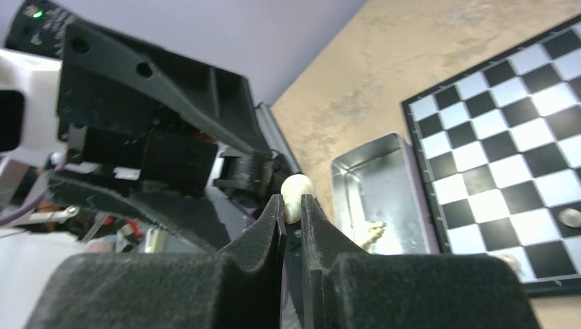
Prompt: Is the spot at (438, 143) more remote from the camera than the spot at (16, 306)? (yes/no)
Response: No.

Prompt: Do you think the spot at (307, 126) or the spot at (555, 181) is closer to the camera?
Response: spot at (555, 181)

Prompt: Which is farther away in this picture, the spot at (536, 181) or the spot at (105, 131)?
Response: spot at (536, 181)

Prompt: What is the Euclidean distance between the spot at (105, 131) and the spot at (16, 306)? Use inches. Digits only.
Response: 121

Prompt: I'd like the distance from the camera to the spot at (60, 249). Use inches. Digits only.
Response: 99

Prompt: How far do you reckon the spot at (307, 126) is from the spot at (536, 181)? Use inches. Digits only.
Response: 15

